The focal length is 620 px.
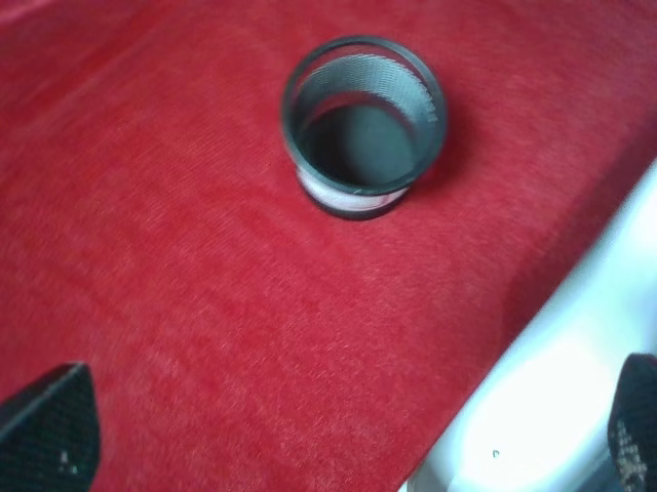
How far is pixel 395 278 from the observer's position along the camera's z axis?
420mm

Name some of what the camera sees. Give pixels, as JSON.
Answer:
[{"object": "mesh cup", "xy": [361, 122]}]

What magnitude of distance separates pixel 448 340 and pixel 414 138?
0.444 ft

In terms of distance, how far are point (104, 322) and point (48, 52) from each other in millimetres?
193

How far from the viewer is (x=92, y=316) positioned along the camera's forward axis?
41.4 centimetres

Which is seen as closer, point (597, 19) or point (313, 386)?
point (313, 386)

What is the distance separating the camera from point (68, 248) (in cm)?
42.0

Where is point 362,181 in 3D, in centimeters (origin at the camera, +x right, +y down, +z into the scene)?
(2.4, -4.1, 41.9)

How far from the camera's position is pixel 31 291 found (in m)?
0.416

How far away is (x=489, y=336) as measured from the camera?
0.415 meters

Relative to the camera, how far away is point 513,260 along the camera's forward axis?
42.3cm

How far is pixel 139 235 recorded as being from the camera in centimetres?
42.2

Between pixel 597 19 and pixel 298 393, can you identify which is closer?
pixel 298 393

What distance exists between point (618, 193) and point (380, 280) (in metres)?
0.173

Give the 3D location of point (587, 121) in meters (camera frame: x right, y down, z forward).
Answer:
(0.180, -0.084, 0.436)

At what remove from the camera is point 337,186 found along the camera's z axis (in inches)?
14.03

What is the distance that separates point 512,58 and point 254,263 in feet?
0.757
